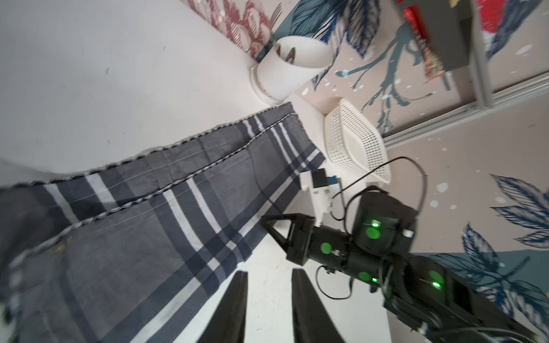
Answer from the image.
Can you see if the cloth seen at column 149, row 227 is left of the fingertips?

yes

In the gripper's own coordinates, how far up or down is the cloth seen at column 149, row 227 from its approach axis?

10.9 cm down

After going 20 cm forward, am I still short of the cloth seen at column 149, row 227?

no

